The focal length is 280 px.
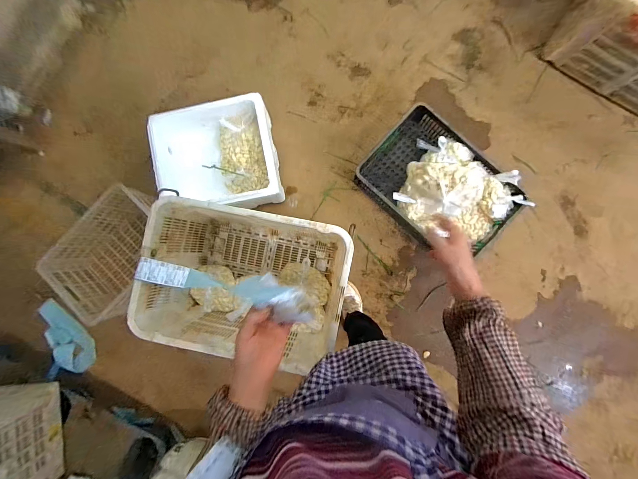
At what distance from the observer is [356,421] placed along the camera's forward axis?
28.4 cm

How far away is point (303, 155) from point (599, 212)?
1387mm

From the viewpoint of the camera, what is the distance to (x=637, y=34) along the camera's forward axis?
96.7cm

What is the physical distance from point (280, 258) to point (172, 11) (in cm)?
151.7

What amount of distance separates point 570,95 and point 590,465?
5.241 feet

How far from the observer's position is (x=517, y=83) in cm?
126.6

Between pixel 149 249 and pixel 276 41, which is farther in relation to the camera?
pixel 276 41

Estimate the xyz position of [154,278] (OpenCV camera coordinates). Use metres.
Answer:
(-0.580, 0.138, 0.972)

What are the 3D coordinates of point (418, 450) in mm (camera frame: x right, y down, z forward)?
(97, 205, 269)

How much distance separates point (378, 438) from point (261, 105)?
3.935ft

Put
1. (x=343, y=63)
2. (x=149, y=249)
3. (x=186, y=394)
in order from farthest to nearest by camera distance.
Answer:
(x=343, y=63)
(x=186, y=394)
(x=149, y=249)

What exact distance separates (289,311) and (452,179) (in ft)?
2.165

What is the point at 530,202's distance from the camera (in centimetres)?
109.8

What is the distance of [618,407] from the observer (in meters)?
1.201

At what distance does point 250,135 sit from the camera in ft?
4.001

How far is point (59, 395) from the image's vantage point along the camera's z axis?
1.194m

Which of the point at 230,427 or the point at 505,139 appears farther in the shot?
the point at 505,139

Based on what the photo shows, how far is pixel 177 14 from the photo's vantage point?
1.544 metres

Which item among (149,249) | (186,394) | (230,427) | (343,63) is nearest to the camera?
(230,427)

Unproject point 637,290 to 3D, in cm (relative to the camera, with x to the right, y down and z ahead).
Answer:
(141.5, 22.6, 122.9)

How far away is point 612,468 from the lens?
115.8 centimetres

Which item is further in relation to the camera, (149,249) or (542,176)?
(542,176)

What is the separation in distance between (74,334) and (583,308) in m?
2.432
